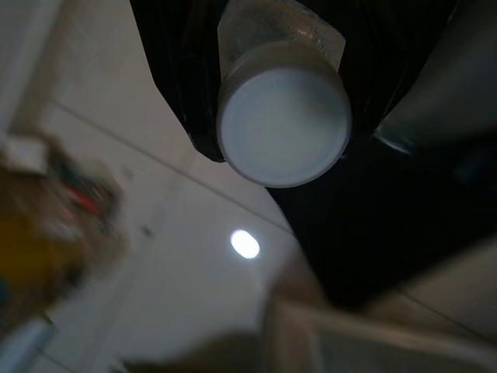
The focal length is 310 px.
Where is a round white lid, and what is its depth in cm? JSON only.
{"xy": [283, 123], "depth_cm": 7.5}
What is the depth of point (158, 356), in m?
0.82
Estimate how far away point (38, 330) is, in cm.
81.2
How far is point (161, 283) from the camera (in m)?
0.78
